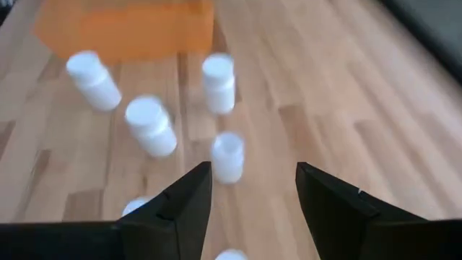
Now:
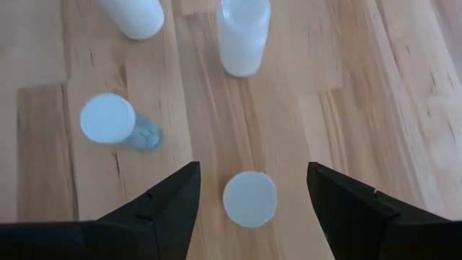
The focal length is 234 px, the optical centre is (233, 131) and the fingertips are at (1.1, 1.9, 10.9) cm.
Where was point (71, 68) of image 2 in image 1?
[109, 179]
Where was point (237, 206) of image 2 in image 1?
out of view
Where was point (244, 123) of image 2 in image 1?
[230, 218]
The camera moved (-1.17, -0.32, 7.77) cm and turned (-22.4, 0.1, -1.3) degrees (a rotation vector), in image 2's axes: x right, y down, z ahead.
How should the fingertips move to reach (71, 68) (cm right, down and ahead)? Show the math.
Same point in image 1: (109, 179)
Lens distortion: small
With the camera's turn undone = (109, 179) rotated by (22.4, -0.1, 1.3) degrees = (109, 83)
Disparity in x = 109 - 71 = 38 px
Pixels from centre = 109 - 233 = -124 px
Depth = (focal length × move right - pixels from centre × move ahead) / disparity = (234 × (-1.17) - (-124) × 7.77) / 38 = (-273.78 - (-963.48)) / 38 = 689.7 / 38 = 18.2 cm
Right of the camera ≈ -12.8 cm
Down from the camera ≈ -4.9 cm
From the fingertips = (right, down, depth) - fingertips = (-12.8, -4.9, 18.2) - (1.1, 1.9, 10.9) = (-13.9, -6.8, 7.3) cm
Between the fingers? no
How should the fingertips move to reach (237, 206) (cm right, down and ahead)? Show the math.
Same point in image 1: out of view, so can't triangulate
Depth by eye ≈ 11.1 cm
Right of the camera = (x - centre x) × depth / focal length = (237 - 233) × 11.1 / 234 = 0.2 cm
Down from the camera = (y - centre y) × depth / focal length = (206 - 131) × 11.1 / 234 = 3.6 cm
From the fingertips = (right, down, depth) - fingertips = (0.2, 3.6, 11.1) - (1.1, 1.9, 10.9) = (-0.9, 1.7, 0.2) cm
Between the fingers? maybe
